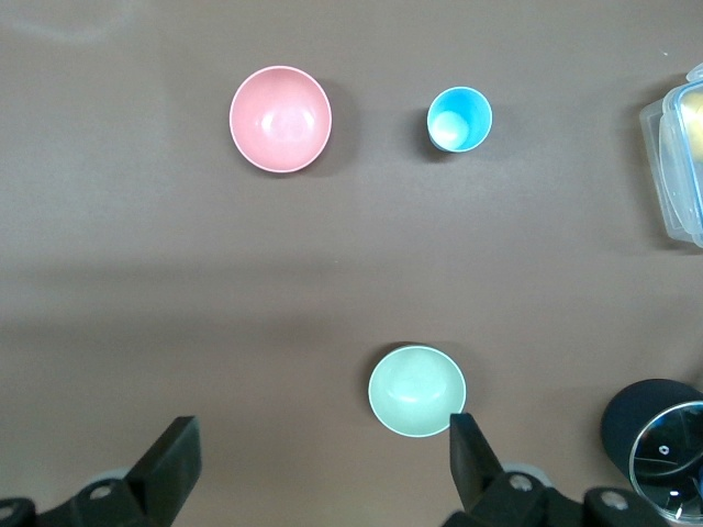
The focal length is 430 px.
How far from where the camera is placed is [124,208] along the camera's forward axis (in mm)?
639

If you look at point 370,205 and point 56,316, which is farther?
point 56,316

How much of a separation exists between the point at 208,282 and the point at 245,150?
0.209 meters

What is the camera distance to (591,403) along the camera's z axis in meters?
0.629

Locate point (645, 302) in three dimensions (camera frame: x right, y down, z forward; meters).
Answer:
(0.416, 0.053, 0.601)

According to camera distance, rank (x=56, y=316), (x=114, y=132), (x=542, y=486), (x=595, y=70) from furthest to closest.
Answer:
(x=56, y=316) > (x=114, y=132) > (x=595, y=70) > (x=542, y=486)

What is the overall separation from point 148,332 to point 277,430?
0.256 m

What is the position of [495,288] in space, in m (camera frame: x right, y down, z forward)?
(0.205, 0.033, 0.615)

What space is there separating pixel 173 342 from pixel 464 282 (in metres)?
0.456

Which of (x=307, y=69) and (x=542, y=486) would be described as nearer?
(x=542, y=486)

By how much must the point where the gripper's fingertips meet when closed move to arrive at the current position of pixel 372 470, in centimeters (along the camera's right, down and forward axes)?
(4.0, 26.6, 50.8)

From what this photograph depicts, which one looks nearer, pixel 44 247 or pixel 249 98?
pixel 249 98

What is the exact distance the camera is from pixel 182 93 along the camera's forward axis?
60.7 cm

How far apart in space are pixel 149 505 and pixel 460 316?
554 millimetres

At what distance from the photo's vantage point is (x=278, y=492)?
69.0 centimetres

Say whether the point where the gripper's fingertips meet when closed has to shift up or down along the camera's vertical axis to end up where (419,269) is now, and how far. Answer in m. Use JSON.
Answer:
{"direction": "up", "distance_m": 0.053}

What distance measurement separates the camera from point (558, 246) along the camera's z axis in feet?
1.967

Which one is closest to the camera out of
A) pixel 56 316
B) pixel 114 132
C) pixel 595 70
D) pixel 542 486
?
pixel 542 486

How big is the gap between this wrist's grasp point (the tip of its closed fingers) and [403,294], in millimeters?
471

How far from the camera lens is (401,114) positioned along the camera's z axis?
1.934 ft

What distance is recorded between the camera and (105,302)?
0.663m

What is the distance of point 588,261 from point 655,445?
259 millimetres

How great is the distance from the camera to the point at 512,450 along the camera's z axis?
650mm

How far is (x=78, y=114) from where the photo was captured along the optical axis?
0.624 metres

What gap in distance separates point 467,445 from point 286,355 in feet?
1.815

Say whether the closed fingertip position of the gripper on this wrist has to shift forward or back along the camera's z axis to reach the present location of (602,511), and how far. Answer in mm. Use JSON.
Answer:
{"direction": "back", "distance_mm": 72}

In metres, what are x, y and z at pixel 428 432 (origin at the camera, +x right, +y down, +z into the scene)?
(0.108, 0.242, 0.613)
